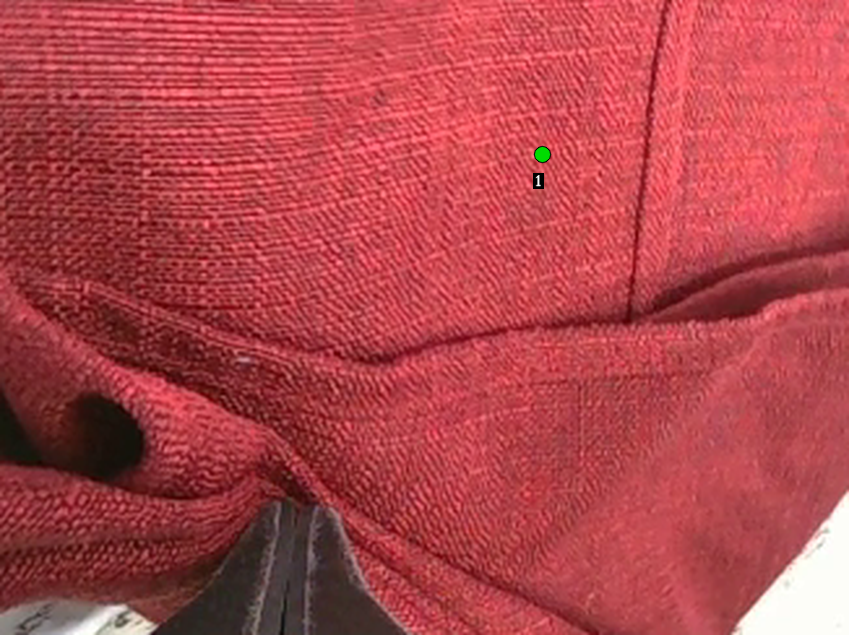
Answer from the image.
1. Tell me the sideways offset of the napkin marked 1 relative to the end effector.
1.5 in right.
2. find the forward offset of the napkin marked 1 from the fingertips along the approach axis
2.0 in.
